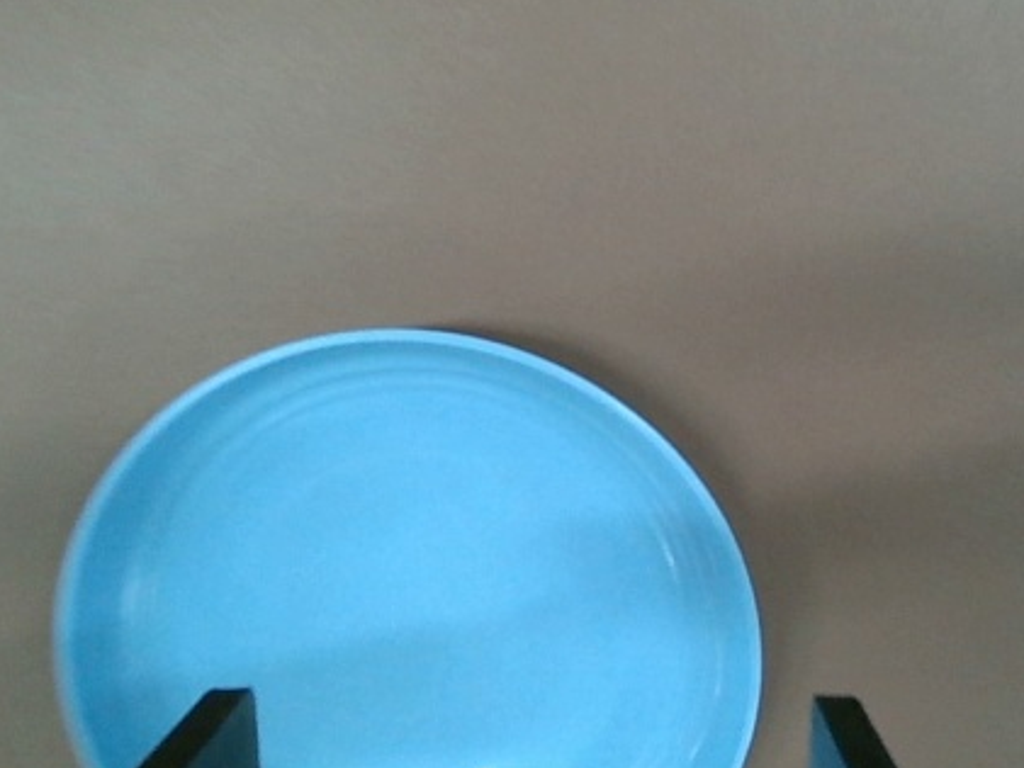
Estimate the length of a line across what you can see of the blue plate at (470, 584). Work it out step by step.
Physical size ≈ 19.9 cm
Edge pixels: (57, 642), (757, 642)
Size in pixels = 757 - 57 = 700 px
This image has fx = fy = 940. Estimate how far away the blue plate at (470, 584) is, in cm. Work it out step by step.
Distance from the camera = focal length * physical size / size in pixels = 940 * 19.9 / 700 = 26.7 cm
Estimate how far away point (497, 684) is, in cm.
28.7
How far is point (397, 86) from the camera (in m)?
0.26
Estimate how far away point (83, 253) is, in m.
0.27
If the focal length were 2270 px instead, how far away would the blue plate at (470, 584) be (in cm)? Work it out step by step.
Distance from the camera = focal length * physical size / size in pixels = 2270 * 19.9 / 700 = 64.5 cm
